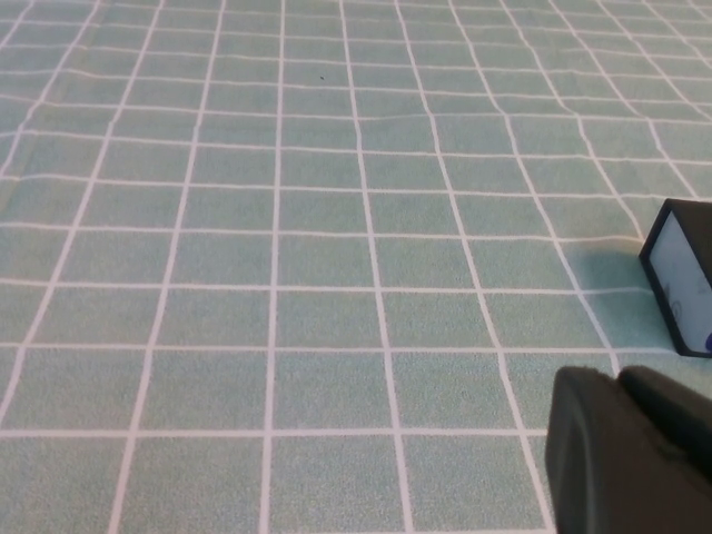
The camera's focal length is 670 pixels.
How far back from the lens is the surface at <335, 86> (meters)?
Around 0.450 meters.
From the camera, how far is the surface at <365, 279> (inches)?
That's 12.2 inches.
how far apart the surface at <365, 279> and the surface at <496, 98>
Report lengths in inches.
approx 8.3 inches
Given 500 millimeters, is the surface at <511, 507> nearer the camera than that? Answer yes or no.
Yes.
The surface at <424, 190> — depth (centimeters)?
The depth is 36.8 centimeters.
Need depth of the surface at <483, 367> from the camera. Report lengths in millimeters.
It's 276 millimeters away.
